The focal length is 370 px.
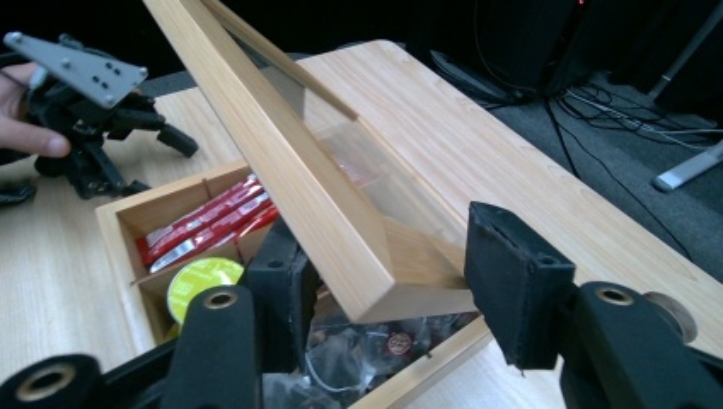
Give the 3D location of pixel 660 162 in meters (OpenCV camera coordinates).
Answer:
(1.233, -0.171, 1.511)

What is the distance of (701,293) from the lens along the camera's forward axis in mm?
363

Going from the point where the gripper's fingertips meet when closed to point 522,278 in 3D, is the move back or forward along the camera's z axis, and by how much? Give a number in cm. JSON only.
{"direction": "back", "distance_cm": 4.0}

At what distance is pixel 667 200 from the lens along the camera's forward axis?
1375mm

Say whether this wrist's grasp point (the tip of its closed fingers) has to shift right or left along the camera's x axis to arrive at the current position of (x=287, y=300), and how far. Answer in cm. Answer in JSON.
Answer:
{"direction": "left", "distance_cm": 2.3}

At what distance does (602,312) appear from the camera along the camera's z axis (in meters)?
0.060

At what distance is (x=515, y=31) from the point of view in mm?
1449

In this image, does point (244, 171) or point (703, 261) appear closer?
point (244, 171)

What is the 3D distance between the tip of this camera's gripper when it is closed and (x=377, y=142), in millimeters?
240

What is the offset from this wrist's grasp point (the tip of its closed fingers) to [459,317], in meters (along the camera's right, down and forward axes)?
(0.063, 0.077, 0.159)

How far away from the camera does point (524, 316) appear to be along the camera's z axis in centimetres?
7.3

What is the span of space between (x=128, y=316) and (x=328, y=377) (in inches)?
5.12

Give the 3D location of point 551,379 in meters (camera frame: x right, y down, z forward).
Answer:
(0.155, 0.142, 0.299)

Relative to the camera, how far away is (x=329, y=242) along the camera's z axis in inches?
2.86

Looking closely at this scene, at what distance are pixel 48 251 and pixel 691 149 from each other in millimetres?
2129

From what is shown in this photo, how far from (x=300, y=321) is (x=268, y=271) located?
12 mm

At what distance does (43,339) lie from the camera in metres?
0.285

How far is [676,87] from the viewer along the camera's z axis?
1.686 metres

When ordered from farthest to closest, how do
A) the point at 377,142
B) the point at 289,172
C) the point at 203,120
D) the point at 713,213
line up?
the point at 713,213
the point at 203,120
the point at 377,142
the point at 289,172

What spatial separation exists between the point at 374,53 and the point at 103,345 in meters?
0.525

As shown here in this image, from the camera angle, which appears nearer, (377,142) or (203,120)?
(377,142)

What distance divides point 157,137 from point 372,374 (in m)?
0.329

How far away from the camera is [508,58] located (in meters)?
1.534

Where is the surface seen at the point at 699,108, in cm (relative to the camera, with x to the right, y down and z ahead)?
(156.0, -44.3, 169.5)

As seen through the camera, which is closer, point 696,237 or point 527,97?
point 696,237

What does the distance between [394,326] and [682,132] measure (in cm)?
199.4

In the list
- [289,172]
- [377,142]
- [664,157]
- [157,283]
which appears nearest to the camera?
[289,172]
